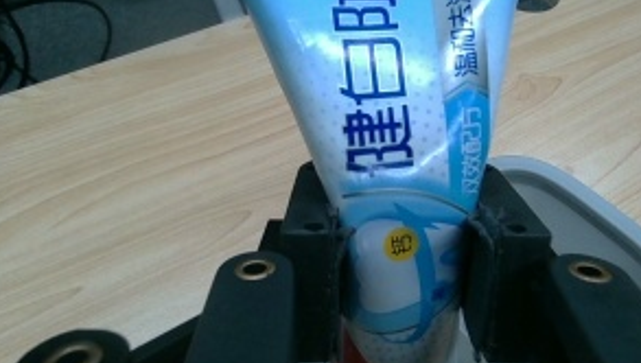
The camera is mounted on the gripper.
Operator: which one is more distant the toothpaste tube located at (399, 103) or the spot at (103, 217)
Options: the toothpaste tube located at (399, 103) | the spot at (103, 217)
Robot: the spot at (103, 217)
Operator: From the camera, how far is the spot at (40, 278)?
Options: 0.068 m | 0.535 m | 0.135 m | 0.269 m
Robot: 0.269 m
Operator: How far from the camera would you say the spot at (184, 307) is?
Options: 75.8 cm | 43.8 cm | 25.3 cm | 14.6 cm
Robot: 25.3 cm
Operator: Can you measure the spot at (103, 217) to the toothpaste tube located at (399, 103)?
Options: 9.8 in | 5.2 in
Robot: 9.8 in
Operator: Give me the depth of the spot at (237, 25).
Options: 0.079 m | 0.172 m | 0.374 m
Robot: 0.374 m
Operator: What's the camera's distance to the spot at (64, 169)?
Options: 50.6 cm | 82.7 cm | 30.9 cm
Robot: 30.9 cm
